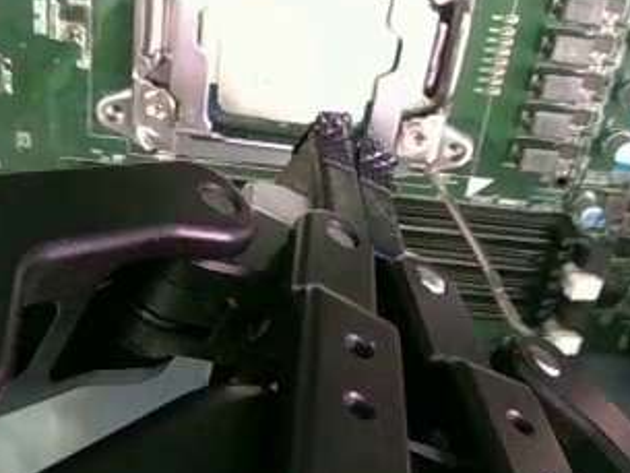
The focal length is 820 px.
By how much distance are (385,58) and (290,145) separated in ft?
0.113

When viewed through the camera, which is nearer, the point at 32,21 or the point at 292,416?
the point at 292,416

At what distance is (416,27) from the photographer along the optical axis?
20.5 centimetres

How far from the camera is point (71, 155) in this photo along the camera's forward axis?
0.745 ft

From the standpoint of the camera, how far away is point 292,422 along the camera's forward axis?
0.077 m

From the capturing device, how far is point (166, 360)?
110 millimetres

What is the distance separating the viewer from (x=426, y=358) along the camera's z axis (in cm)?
10.5

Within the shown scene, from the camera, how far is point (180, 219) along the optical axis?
0.103 metres

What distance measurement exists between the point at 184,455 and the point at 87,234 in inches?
1.15

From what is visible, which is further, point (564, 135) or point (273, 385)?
point (564, 135)

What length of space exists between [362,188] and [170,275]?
48mm

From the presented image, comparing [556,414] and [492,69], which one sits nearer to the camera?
[556,414]

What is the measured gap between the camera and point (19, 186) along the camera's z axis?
0.304 ft

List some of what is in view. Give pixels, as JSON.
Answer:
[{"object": "thin wire lever", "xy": [480, 255]}]

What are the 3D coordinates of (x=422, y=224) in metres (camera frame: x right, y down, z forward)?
(0.031, -0.004, 0.239)

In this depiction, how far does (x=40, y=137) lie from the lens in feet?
0.735

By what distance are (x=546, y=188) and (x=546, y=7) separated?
52mm

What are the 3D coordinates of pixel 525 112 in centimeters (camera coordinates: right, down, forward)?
(5.6, -3.3, 22.3)
